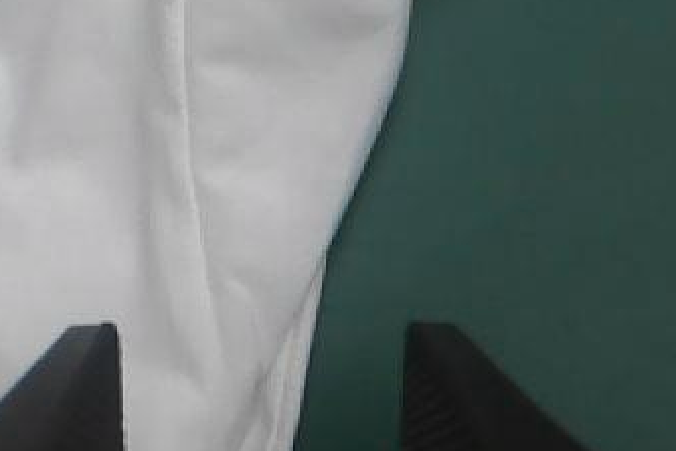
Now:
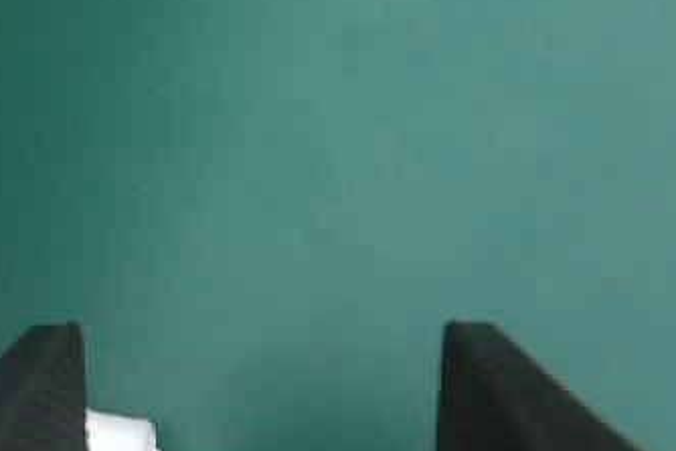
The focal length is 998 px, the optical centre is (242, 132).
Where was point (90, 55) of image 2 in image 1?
out of view
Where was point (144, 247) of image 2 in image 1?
out of view
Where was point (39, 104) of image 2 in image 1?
out of view
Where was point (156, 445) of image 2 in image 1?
out of view
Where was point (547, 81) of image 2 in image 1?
out of view
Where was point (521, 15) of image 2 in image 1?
out of view
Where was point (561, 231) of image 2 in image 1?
out of view
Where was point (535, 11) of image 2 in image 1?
out of view
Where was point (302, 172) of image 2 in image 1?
out of view
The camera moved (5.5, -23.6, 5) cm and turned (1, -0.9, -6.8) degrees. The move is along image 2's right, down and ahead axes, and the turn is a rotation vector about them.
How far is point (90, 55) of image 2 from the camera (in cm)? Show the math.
Same point in image 1: out of view, so can't triangulate
Depth ≈ 28.2 cm
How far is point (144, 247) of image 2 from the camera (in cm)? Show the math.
Same point in image 1: out of view, so can't triangulate
Depth ≈ 26.5 cm
